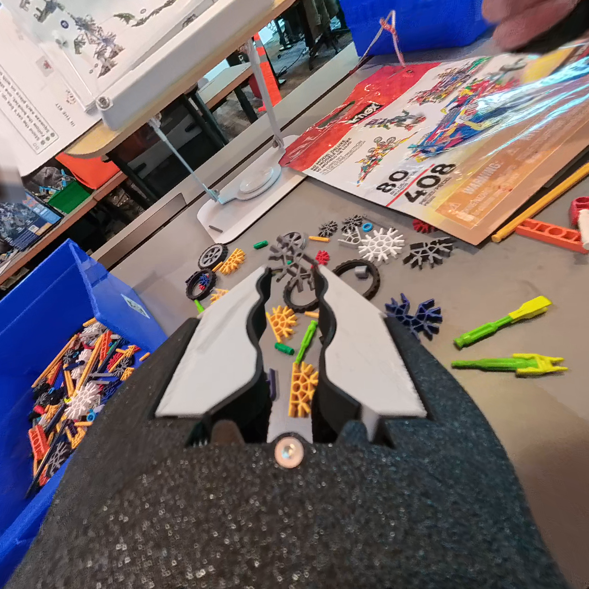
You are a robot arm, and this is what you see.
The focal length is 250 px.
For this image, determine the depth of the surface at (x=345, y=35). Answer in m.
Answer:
3.130 m
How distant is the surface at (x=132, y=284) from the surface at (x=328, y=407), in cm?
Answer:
44.1 cm
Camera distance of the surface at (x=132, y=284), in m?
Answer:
0.411 m
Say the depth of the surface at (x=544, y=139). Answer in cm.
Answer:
18.3 cm
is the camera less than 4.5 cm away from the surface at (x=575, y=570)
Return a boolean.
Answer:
false
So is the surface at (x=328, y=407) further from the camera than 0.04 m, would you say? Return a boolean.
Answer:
true
